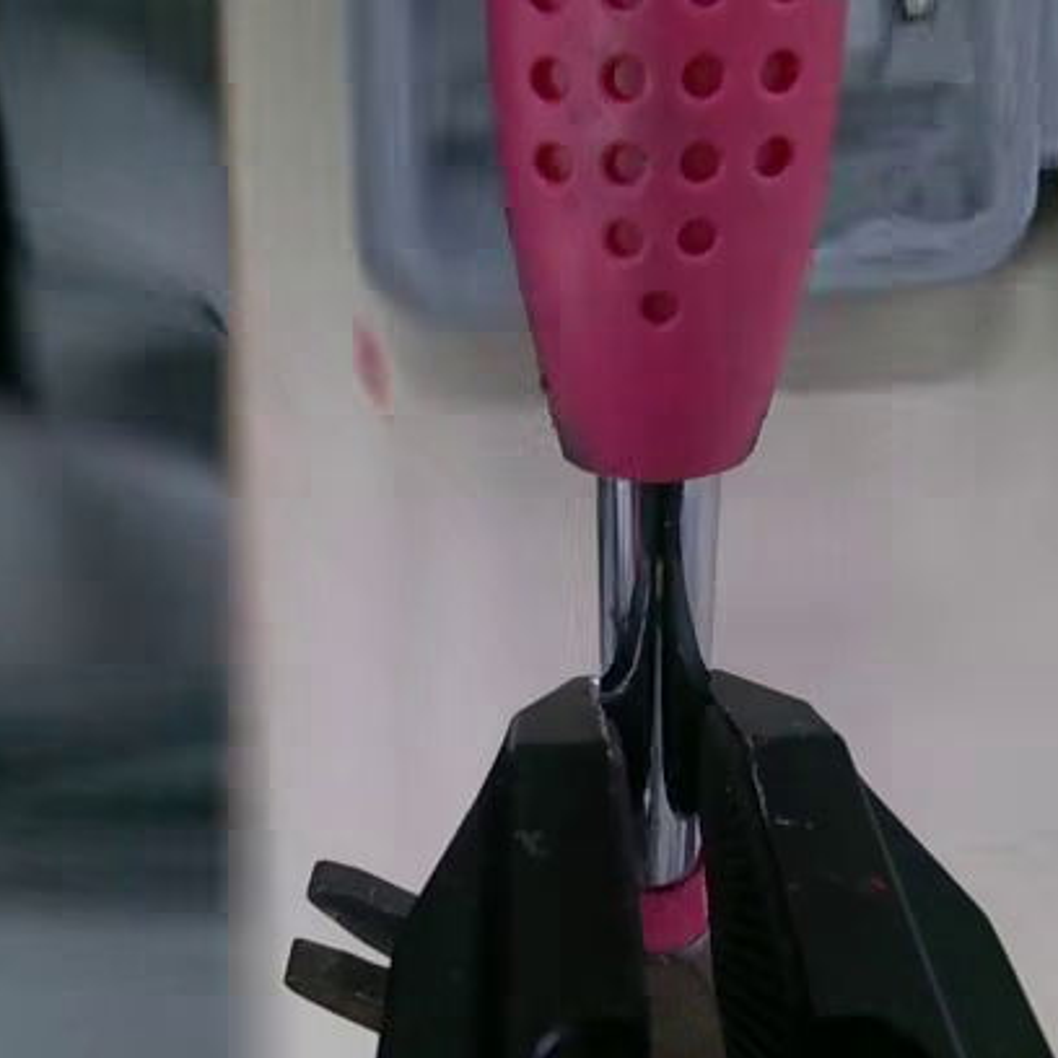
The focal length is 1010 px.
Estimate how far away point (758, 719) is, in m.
0.082
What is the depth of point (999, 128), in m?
0.165
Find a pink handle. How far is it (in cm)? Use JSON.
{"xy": [667, 128], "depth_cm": 6.7}
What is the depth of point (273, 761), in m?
0.209
